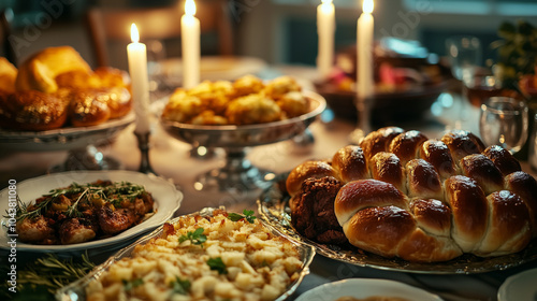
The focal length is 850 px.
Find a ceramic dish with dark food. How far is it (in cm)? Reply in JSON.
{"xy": [392, 81], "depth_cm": 178.2}
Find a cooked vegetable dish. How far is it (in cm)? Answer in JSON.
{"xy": [83, 213], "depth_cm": 122.2}
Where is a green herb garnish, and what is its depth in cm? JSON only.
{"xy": [82, 197], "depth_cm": 125.9}
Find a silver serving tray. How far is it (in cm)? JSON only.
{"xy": [246, 131], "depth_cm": 139.4}
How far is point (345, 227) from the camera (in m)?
1.17
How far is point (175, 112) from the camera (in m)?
1.45
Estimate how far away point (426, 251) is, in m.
1.12
